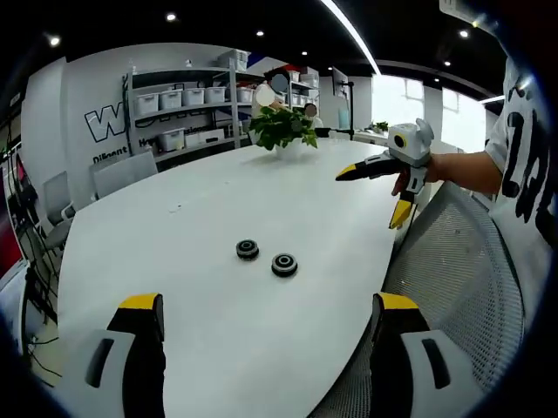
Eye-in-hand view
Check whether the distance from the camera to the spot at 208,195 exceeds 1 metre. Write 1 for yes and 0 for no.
0

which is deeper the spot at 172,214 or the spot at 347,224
spot at 172,214

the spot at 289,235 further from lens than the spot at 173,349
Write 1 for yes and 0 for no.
1

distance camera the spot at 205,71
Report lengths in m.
1.848

